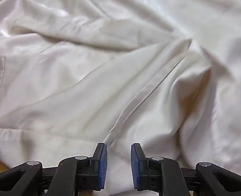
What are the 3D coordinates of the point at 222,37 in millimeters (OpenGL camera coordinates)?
(131, 77, -257)

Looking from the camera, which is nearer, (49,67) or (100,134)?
(100,134)

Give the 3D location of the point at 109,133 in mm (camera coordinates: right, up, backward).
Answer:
(-10, -36, -222)

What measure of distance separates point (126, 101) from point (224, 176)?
169 millimetres

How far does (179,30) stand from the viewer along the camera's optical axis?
265 millimetres

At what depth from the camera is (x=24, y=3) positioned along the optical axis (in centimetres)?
34.1

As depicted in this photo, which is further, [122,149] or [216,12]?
[216,12]

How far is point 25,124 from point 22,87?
0.052 m

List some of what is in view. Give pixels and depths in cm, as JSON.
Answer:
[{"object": "cream short-sleeved shirt", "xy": [112, 36], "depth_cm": 27.8}]

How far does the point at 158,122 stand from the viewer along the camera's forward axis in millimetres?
213

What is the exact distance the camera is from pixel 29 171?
0.243 feet

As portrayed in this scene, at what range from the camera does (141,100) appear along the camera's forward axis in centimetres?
23.0

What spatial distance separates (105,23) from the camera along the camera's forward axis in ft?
0.941

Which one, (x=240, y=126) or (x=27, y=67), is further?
(x=27, y=67)

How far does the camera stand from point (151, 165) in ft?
0.299

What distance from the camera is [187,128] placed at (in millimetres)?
209

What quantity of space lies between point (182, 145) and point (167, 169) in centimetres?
13.5

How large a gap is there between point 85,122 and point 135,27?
0.450ft
